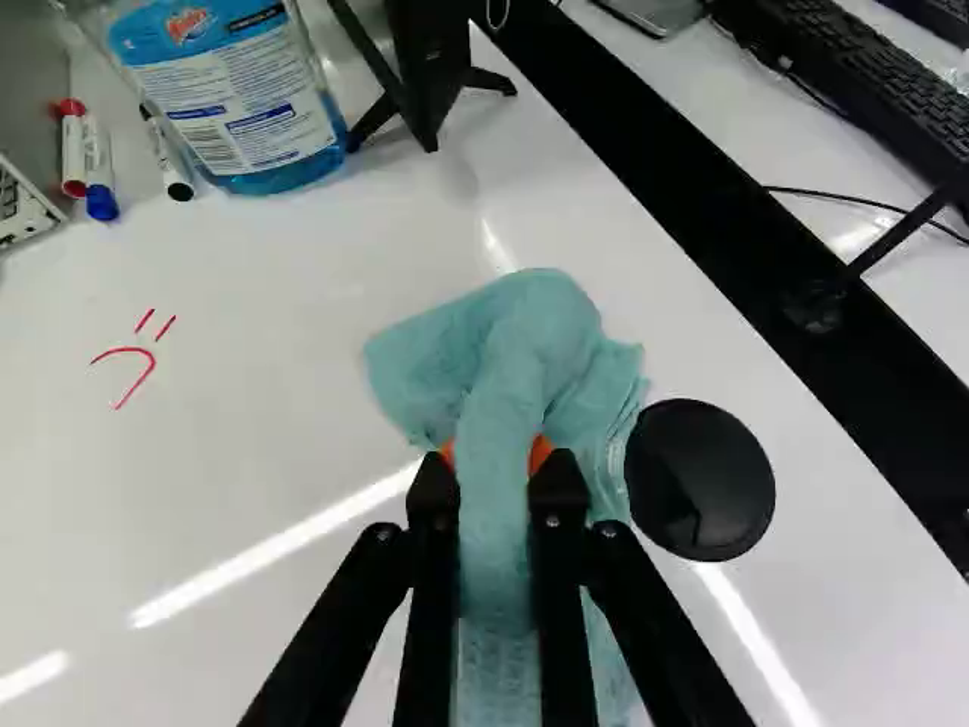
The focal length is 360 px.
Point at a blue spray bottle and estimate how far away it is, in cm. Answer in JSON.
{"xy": [235, 99], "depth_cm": 21.6}
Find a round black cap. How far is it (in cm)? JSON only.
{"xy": [700, 479], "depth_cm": 20.7}
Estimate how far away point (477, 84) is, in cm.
29.2
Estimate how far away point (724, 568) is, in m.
0.194
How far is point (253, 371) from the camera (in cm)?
23.2
